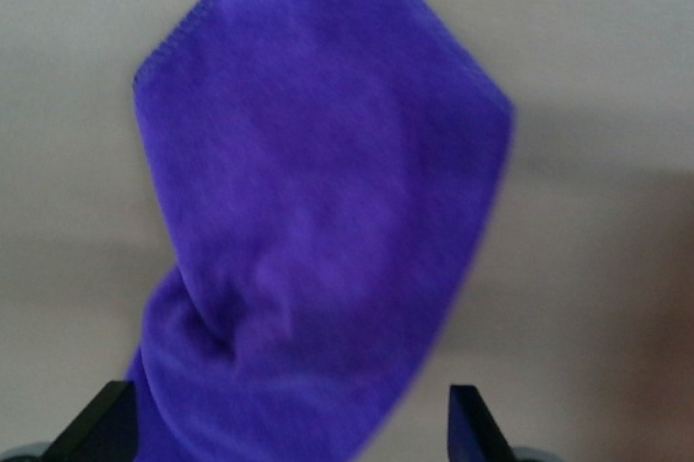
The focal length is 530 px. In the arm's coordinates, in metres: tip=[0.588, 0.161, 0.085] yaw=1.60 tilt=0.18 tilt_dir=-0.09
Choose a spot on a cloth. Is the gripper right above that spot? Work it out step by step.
Cloth: pixel (324, 135)
Going straight down, the gripper lands at: (308, 298)
Gap right in the picture: about 0.008 m
Gap up in the picture: about 0.068 m
Picture right, in the arm's axes = (cos(yaw), sin(yaw)) = (cos(1.60), sin(1.60)) = (-0.029, 1.000)
Picture up, in the arm's axes = (-sin(yaw), cos(yaw)) = (-1.000, -0.029)
Move = gap right * picture right + gap up * picture up = 0.008 * (-0.029, 1.000) + 0.068 * (-1.000, -0.029) = (-0.068, 0.006) m
Goal = tip + move = (0.588, 0.161) + (-0.068, 0.006) = (0.520, 0.167) m
Distance to move = sqrt((-0.068)^2 + 0.006^2) = 0.068 m
Lined up (within 0.02 m)? 0.068 >= 0.02, so no
